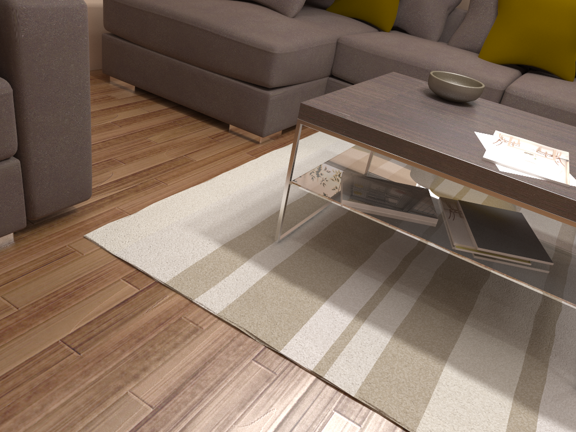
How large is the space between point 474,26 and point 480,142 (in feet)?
6.55

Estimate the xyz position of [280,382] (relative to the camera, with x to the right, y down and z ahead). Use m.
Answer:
(-0.02, 0.44, 1.33)

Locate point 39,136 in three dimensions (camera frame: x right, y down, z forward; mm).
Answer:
(-770, -245, 1543)

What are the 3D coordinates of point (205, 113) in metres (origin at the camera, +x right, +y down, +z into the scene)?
(-0.47, -0.58, 2.85)

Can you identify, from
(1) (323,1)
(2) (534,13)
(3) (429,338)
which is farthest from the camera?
(1) (323,1)

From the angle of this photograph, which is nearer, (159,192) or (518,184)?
(518,184)

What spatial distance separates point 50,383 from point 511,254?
4.43 ft

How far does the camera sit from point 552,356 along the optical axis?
63.2 inches

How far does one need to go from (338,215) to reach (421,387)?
93cm

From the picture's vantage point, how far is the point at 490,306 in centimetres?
178

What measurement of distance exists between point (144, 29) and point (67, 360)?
7.07 feet

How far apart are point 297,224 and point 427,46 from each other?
161 cm

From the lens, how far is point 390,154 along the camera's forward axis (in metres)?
1.53

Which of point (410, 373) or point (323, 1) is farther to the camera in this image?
point (323, 1)

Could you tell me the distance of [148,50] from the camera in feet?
9.54

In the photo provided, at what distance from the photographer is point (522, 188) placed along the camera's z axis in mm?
1365

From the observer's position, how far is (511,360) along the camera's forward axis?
1.56 m

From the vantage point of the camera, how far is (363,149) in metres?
2.19

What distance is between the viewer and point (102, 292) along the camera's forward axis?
4.96ft

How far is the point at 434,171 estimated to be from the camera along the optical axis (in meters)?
1.48

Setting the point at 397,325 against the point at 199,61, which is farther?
the point at 199,61

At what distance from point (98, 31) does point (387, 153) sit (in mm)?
2551

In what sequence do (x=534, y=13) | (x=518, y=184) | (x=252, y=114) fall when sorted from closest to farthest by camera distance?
(x=518, y=184)
(x=252, y=114)
(x=534, y=13)
